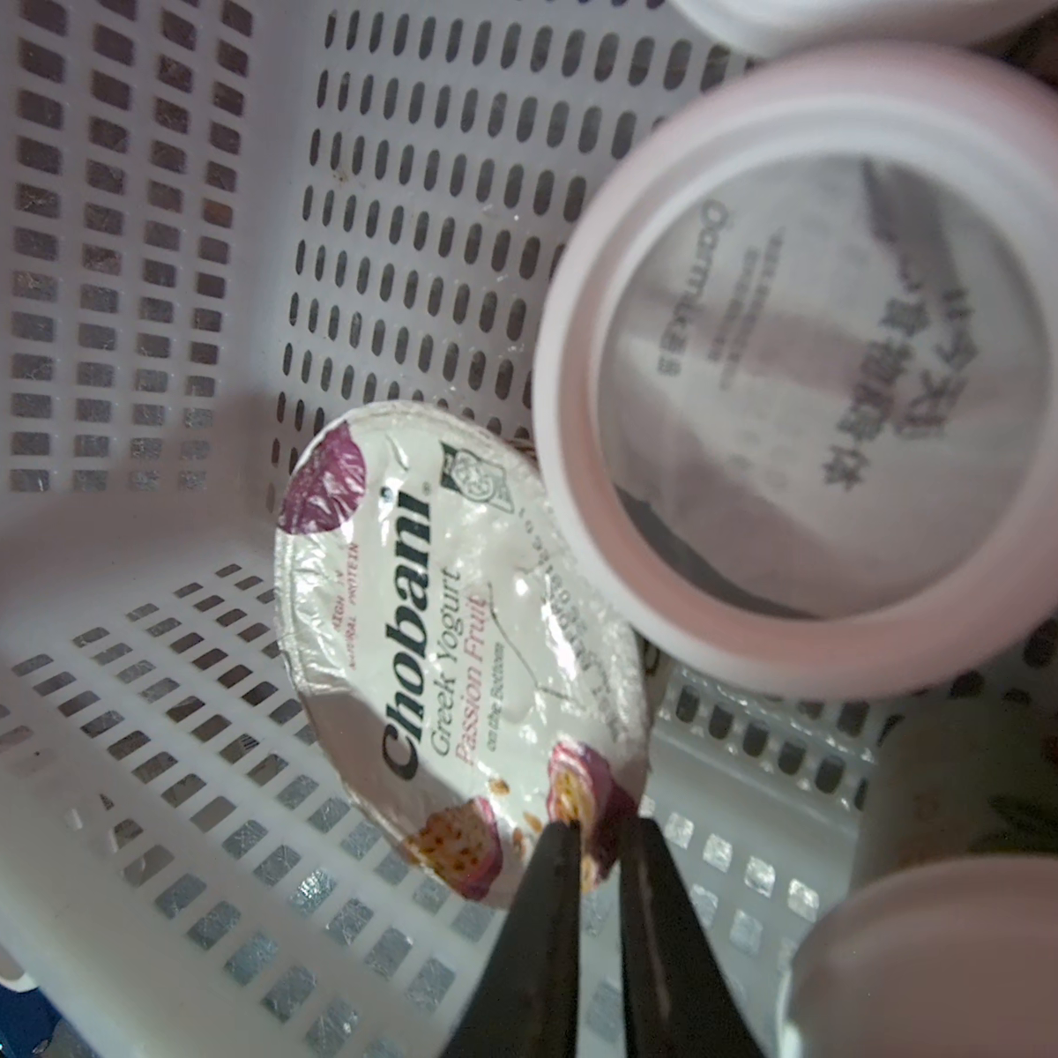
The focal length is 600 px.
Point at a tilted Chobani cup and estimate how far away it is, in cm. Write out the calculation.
Position in the image: (460, 640)
Edges: (323, 433), (592, 883)
Span in the image = √((592 - 323)² + (883 - 433)²) = 524 px
Actual span ≈ 9.2 cm
Depth = focal length × actual span / span in the image = 600 × 9.2 / 524 = 10.5 cm
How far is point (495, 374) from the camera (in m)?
0.173
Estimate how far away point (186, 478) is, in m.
0.206
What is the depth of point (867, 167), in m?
0.063
